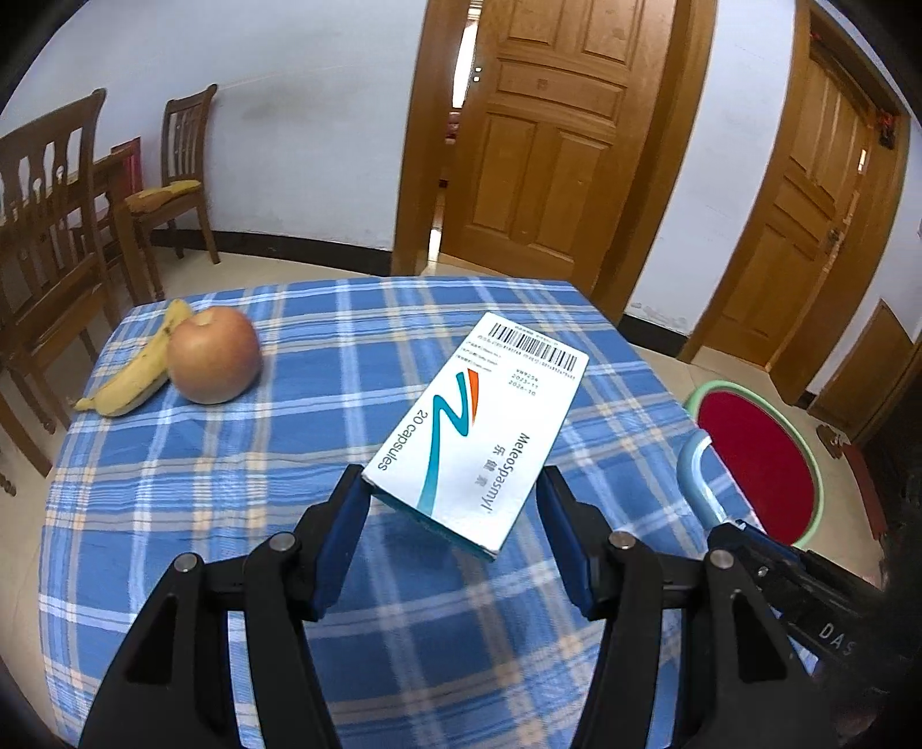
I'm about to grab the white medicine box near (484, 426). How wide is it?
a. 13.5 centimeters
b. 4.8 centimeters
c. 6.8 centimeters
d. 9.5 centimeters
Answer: b. 4.8 centimeters
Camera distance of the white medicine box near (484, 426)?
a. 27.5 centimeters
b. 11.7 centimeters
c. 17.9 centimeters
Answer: b. 11.7 centimeters
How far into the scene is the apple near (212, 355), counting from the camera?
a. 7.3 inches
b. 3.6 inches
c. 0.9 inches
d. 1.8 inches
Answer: a. 7.3 inches
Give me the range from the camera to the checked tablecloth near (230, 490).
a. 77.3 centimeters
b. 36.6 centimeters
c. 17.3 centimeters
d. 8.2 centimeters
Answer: c. 17.3 centimeters
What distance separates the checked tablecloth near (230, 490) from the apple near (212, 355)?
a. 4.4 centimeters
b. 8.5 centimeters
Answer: b. 8.5 centimeters
